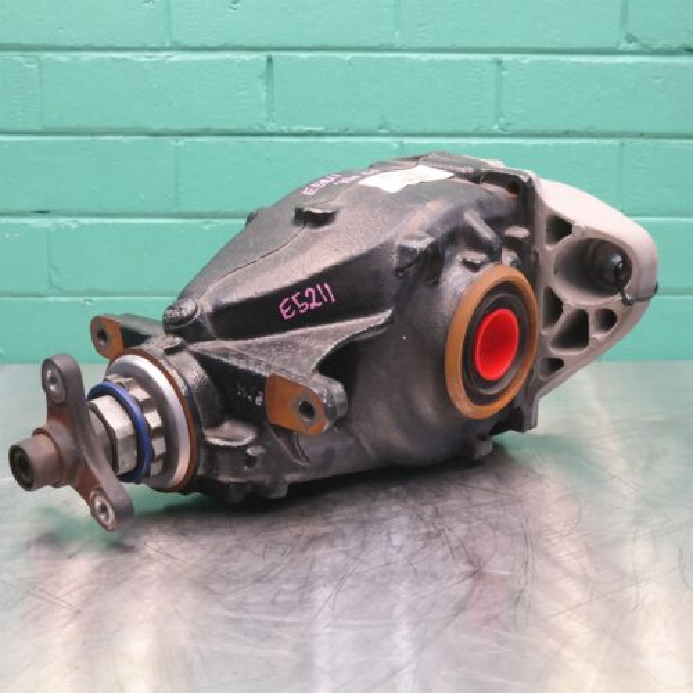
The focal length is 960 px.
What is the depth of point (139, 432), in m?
0.621
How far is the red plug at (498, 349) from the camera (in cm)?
70.3
